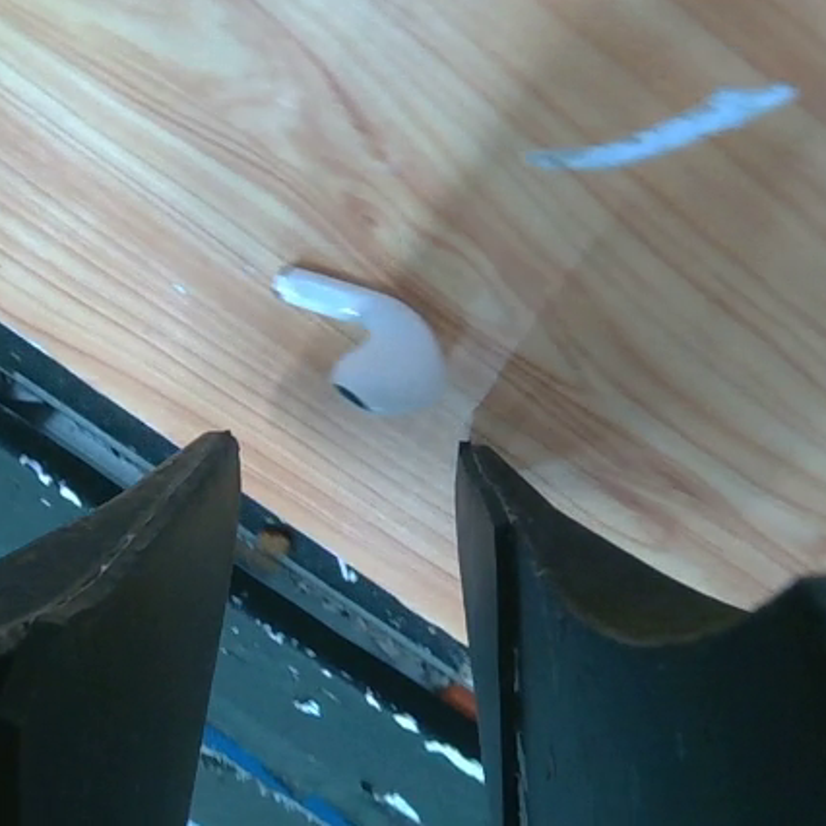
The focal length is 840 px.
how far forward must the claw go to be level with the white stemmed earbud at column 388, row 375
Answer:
It's 0.4 inches.
